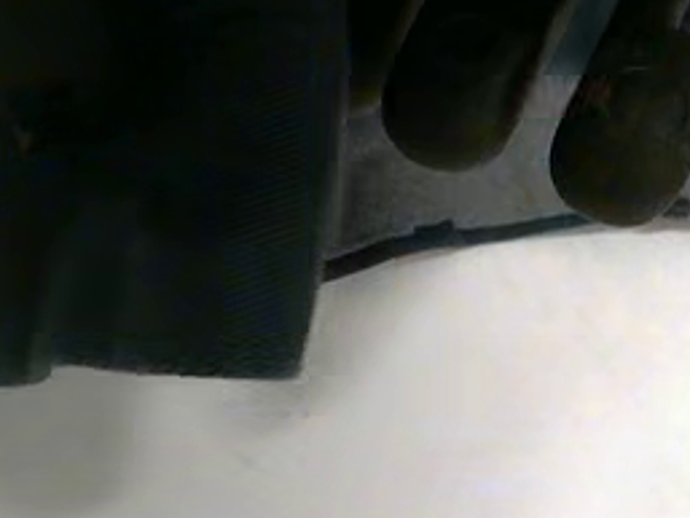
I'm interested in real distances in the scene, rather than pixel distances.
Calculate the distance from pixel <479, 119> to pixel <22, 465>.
8.3cm

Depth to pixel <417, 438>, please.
19.3cm

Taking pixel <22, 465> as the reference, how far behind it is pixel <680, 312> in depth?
9.0cm

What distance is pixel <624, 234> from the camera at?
24.1cm

